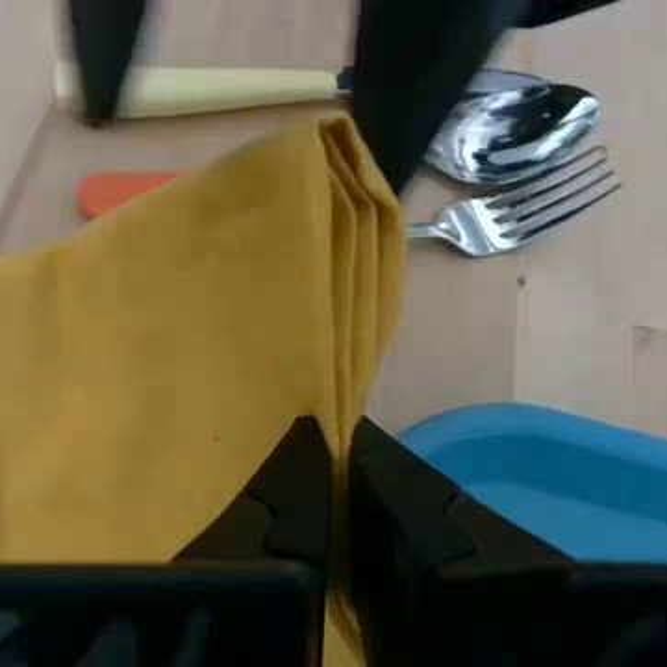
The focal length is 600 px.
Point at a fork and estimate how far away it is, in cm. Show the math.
Location: (484, 225)
Endpoints: (506, 192), (526, 242)
Apparent size = sqrt((526 - 506)**2 + (242 - 192)**2) = 54 px
Actual size ~ 2.1 cm
Distance from the camera = focal length * actual size / apparent size = 600 * 2.1 / 54 = 23.3 cm
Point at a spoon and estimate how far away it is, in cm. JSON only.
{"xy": [517, 128], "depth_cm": 22.7}
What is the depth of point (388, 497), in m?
0.072
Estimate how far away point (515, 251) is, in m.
0.229
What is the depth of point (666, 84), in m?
0.275
